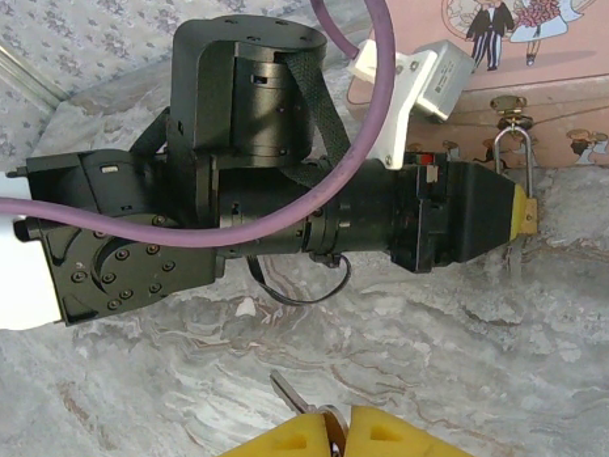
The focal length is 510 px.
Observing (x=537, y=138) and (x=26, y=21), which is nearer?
(x=537, y=138)

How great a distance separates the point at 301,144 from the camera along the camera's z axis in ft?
0.714

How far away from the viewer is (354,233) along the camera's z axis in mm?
255

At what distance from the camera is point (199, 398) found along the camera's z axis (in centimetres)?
41.8

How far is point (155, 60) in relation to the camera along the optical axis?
79.2 cm

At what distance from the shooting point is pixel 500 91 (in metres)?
0.293

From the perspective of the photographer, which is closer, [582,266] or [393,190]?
[393,190]

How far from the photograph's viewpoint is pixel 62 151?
0.797 meters

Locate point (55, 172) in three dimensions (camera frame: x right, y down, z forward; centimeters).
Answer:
(-10.1, -2.3, 21.3)

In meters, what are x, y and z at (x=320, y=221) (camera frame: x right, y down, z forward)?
(0.008, -0.003, 0.245)

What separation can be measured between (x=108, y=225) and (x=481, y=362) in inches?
9.56

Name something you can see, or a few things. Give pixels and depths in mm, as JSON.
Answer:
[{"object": "small silvery key", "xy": [291, 390], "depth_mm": 374}]

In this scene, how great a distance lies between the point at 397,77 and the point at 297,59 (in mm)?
68

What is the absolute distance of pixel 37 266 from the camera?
19.3 cm

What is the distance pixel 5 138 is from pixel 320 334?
718mm

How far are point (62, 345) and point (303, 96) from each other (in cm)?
46.1

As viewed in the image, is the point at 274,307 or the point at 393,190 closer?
the point at 393,190

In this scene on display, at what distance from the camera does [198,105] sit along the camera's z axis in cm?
20.0
